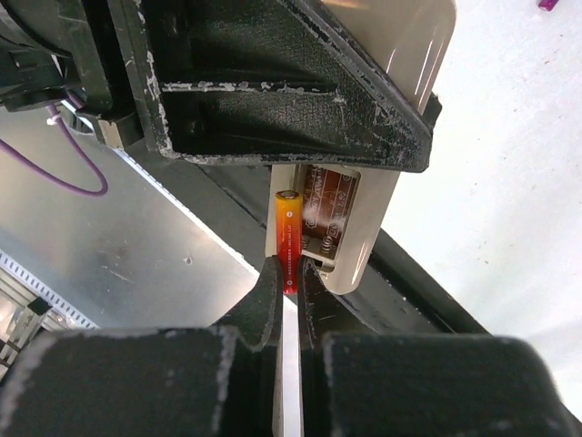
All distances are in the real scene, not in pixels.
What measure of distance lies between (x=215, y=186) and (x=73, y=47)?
0.32 m

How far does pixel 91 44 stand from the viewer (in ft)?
0.32

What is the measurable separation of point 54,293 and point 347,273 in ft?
2.14

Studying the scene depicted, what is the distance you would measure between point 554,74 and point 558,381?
1.170 feet

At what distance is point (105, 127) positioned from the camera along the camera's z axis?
0.351 ft

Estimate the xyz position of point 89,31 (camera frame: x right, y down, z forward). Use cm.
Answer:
(-5.6, -5.2, 9.6)

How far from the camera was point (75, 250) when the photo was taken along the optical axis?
54.7 centimetres

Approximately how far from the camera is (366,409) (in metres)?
0.03

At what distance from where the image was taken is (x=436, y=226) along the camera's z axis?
14.62 inches

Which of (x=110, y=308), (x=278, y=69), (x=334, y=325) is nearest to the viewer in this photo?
(x=334, y=325)

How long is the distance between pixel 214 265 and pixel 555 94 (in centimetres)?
40.9

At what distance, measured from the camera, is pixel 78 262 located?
560 millimetres

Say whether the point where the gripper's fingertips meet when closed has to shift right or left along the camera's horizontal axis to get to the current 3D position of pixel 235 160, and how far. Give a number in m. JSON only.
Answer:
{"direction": "left", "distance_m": 0.018}

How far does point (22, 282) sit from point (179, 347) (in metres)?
0.78

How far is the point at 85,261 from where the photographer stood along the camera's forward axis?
1.819ft

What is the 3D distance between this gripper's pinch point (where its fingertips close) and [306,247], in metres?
0.01

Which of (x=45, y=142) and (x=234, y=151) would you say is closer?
(x=234, y=151)

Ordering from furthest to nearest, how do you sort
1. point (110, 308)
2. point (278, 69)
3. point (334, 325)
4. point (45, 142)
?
point (110, 308), point (45, 142), point (278, 69), point (334, 325)

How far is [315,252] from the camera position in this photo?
160 mm

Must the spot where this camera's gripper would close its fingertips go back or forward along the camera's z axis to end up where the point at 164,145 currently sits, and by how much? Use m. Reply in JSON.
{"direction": "back", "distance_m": 0.037}

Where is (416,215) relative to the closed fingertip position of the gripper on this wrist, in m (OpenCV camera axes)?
(0.128, -0.023, 0.223)

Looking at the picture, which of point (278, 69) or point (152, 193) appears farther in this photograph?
point (152, 193)

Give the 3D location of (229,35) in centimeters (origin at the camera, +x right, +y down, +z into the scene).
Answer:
(-1.9, -5.3, 10.1)

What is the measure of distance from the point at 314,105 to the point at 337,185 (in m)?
0.04

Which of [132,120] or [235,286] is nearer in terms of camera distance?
[132,120]

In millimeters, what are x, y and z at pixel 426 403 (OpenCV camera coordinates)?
(11, 15, 30)

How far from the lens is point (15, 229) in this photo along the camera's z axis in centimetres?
56.7
